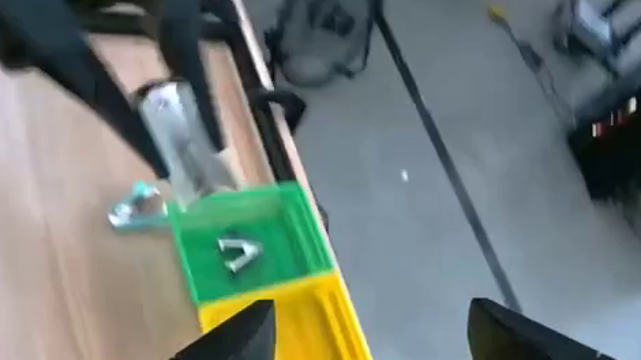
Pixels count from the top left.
With respect to the fingers, the yellow plastic basket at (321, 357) is located on the left.
Along the gripper's pointing direction, the yellow plastic basket lies ahead of the fingertips by twelve inches.
